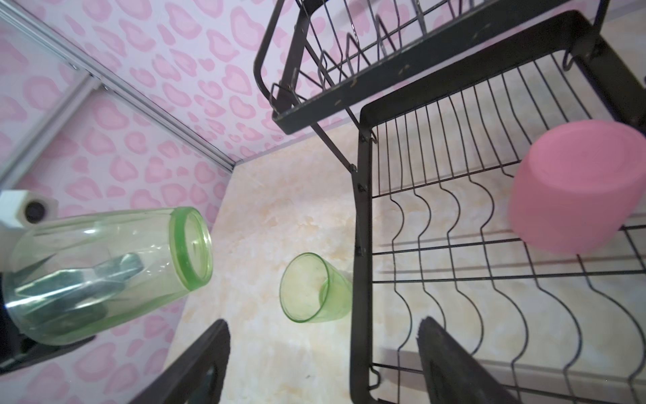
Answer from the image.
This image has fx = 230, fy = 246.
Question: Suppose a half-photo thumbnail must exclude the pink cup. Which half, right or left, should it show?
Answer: left

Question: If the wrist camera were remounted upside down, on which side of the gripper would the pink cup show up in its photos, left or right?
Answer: left

